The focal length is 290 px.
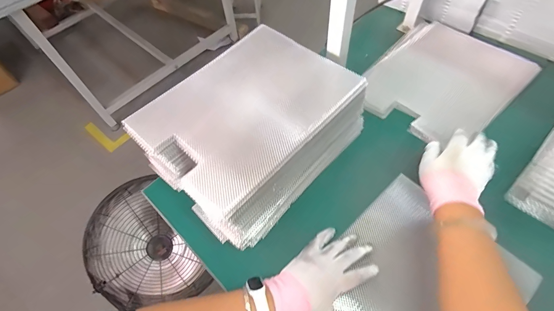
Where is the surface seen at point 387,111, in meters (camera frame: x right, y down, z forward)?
(0.235, -0.094, 0.626)

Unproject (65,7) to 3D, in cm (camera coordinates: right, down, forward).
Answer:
(-148.6, -104.3, 207.4)

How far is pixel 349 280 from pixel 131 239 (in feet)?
2.519

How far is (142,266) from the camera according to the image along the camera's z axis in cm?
93.7

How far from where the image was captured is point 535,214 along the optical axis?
0.413 metres

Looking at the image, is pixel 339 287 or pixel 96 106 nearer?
pixel 339 287

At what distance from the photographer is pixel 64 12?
211.4cm

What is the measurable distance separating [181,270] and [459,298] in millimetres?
883

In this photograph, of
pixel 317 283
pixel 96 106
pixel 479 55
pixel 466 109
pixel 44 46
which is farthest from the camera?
pixel 96 106

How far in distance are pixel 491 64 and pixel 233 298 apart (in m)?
0.723

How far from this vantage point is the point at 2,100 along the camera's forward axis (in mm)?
1835

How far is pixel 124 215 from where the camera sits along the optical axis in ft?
3.117

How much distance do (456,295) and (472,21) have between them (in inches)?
26.50

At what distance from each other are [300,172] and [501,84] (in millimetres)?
495

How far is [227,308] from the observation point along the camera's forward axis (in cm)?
40.5

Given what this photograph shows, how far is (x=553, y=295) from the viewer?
45.0 cm

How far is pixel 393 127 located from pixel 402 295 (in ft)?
1.068

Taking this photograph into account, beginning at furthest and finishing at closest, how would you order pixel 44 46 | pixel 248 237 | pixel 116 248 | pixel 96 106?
1. pixel 96 106
2. pixel 44 46
3. pixel 116 248
4. pixel 248 237

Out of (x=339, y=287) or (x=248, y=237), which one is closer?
(x=339, y=287)

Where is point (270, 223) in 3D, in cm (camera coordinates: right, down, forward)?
(-1.2, 11.8, 51.0)

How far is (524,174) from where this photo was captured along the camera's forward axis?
0.444 metres

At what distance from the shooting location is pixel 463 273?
334 mm

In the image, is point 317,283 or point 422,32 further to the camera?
point 422,32
